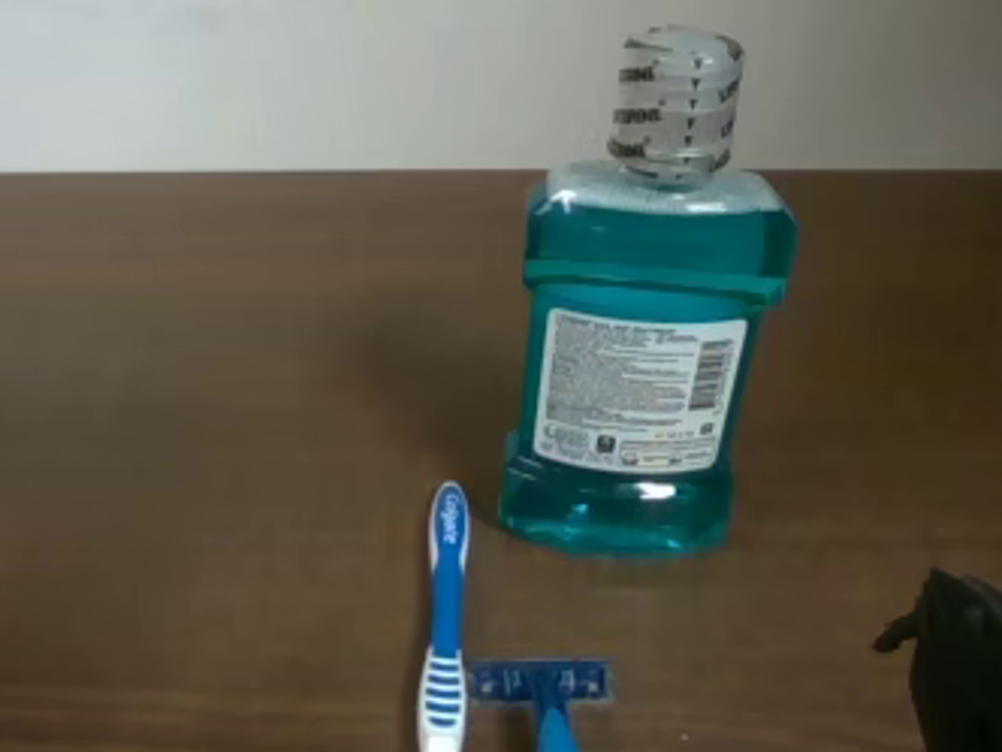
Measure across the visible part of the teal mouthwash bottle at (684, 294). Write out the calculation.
Actual span ~ 6.9 cm
Endpoints: (528, 280), (771, 302)
Span in the image = sqrt((771 - 528)**2 + (302 - 280)**2) = 244 px
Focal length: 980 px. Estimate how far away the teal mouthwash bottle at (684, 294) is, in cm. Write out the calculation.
Depth = focal length * actual span / span in the image = 980 * 6.9 / 244 = 27.7 cm
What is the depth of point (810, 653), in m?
0.296
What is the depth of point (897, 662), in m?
0.089
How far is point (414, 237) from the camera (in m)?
0.545
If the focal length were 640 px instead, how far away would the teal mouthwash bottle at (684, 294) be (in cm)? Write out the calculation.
Depth = focal length * actual span / span in the image = 640 * 6.9 / 244 = 18.1 cm
